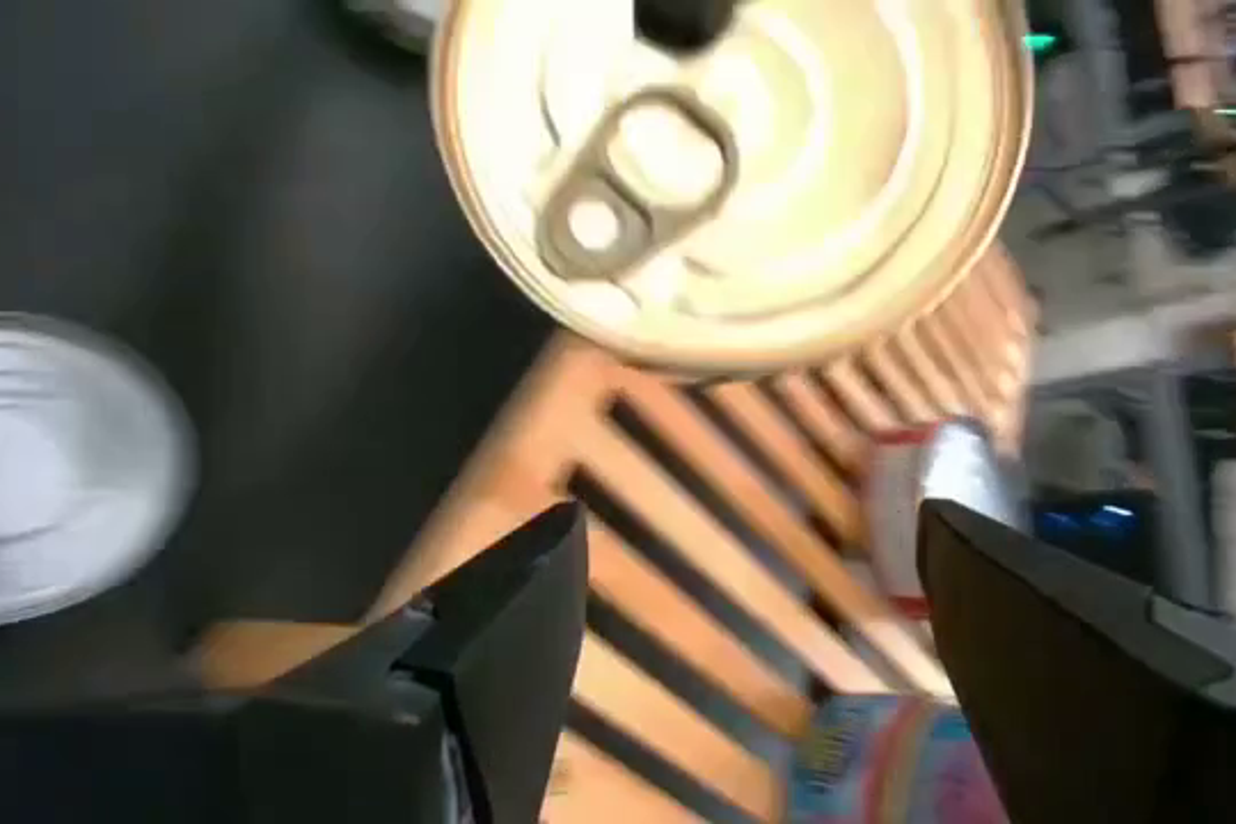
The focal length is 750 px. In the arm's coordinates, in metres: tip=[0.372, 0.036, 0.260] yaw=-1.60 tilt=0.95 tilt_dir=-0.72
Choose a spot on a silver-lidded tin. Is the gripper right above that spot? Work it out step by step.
Silver-lidded tin: pixel (69, 456)
Spot straight below the gripper: (257, 609)
Offset right in the picture ~ -0.072 m
Offset up in the picture ~ 0.038 m
Picture right, in the arm's axes = (cos(yaw), sin(yaw)) = (cos(-1.60), sin(-1.60)) = (-0.029, -1.000)
Picture up, in the arm's axes = (-sin(yaw), cos(yaw)) = (1.000, -0.029)
Move = offset right * picture right + offset up * picture up = -0.072 * (-0.029, -1.000) + 0.038 * (1.000, -0.029) = (0.040, 0.071) m
New position = tip + move = (0.372, 0.036) + (0.040, 0.071) = (0.412, 0.107) m
Length of the move = sqrt(0.040**2 + 0.071**2) = 0.081 m
Lined up (within 0.02 m)? 0.081 >= 0.02, so no
